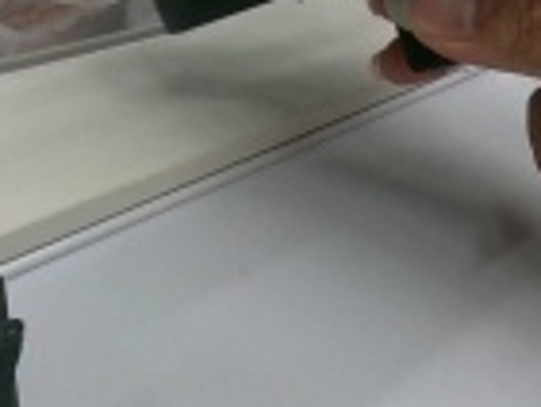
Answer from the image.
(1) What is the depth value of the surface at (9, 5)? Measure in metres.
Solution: 0.245m
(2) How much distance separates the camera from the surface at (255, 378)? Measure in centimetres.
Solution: 20.1cm
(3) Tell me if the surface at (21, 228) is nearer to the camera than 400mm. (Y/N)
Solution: Y
